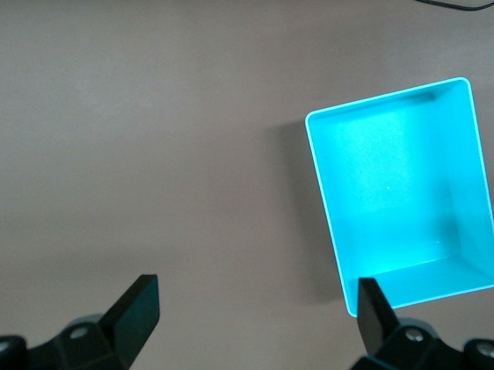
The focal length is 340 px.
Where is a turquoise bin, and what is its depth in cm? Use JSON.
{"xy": [397, 156], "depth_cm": 58.8}
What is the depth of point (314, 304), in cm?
61.9
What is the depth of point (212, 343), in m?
0.627
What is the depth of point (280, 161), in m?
0.591
